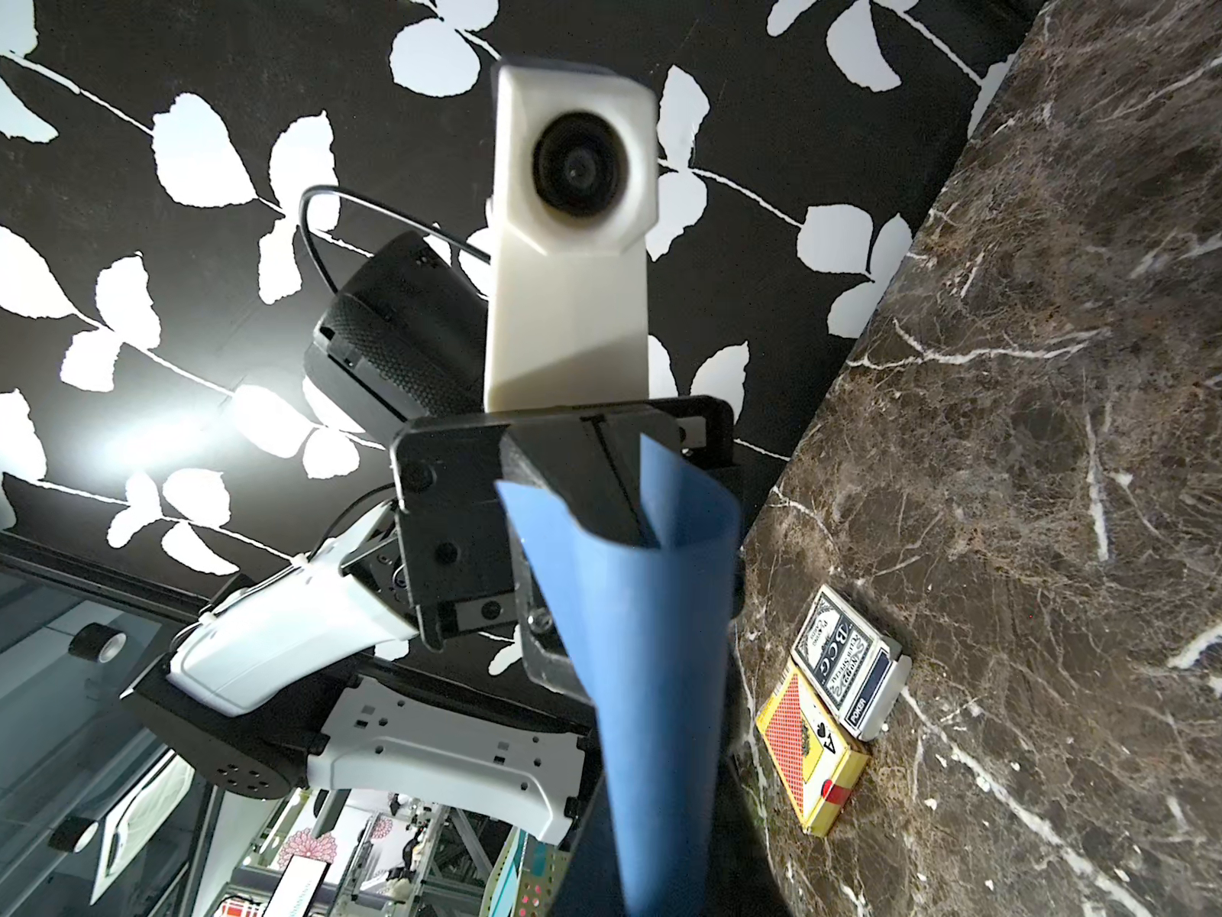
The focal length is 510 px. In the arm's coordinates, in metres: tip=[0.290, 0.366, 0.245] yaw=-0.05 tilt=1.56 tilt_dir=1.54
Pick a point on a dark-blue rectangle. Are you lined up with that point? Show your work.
Dark-blue rectangle: pixel (884, 660)
Spot straight below the gripper: right of the image
Offset right in the image ≈ -0.083 m
Offset up in the image ≈ 0.193 m
Image right, in the arm's axes = (cos(yaw), sin(yaw)) = (cos(-0.05), sin(-0.05)) = (0.999, -0.050)
Image up, in the arm's axes = (-sin(yaw), cos(yaw)) = (0.050, 0.999)
Move = offset right × image right + offset up × image up = -0.083 × (0.999, -0.050) + 0.193 × (0.050, 0.999) = (-0.073, 0.197) m
Goal = tip + move = (0.290, 0.366) + (-0.073, 0.197) = (0.217, 0.563) m
Distance to move = √((-0.073)² + 0.197²) = 0.210 m
Lined up (within 0.02 m)? 0.210 ≥ 0.02, so no
